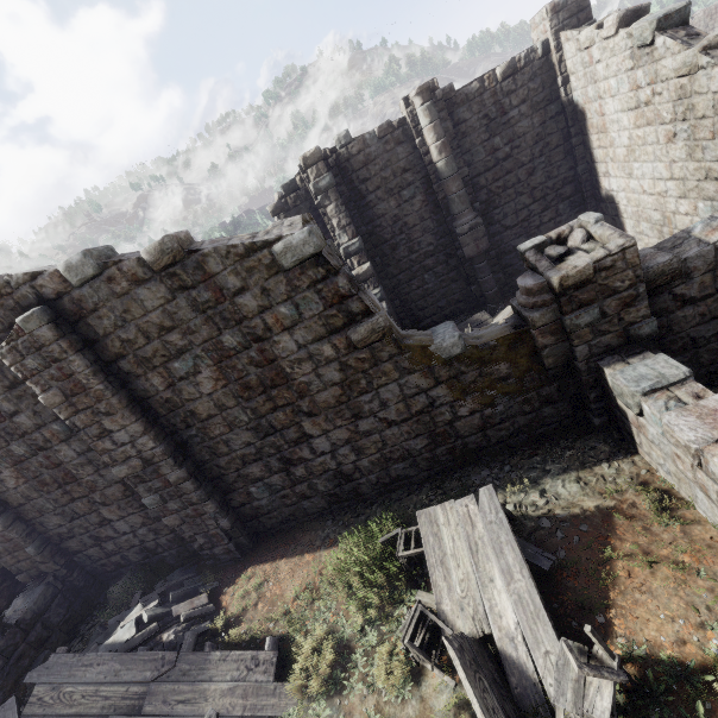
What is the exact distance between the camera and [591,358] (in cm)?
673

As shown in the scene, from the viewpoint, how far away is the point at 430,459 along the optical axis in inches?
327

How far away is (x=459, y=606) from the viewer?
17.8 feet

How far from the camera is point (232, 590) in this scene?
8436 millimetres

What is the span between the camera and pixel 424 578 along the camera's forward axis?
6440 mm

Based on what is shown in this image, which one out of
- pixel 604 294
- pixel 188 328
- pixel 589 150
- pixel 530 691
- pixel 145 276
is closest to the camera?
pixel 530 691

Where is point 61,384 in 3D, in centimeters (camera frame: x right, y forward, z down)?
(-559, 721, 47)

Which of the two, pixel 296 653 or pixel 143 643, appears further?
pixel 143 643

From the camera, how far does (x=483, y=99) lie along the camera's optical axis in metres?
13.0

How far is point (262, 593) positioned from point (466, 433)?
536 cm

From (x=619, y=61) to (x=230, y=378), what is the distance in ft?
42.2

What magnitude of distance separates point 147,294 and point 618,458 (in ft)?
29.0

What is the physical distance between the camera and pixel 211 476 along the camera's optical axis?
28.4 ft

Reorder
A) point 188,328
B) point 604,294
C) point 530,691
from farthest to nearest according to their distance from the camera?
point 188,328, point 604,294, point 530,691

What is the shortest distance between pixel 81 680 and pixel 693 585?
9085mm

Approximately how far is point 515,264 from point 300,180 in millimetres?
9250

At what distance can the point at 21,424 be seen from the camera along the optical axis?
8147 mm

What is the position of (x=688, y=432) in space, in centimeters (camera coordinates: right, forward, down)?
(411, 472, 90)

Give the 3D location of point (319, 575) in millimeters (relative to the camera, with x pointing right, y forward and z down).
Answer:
(-782, 7608, 4272)

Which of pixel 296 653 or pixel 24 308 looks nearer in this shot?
pixel 296 653

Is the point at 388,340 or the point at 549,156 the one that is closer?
the point at 388,340

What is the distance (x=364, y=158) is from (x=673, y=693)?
15.2 meters

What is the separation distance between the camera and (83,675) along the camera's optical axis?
6333 mm
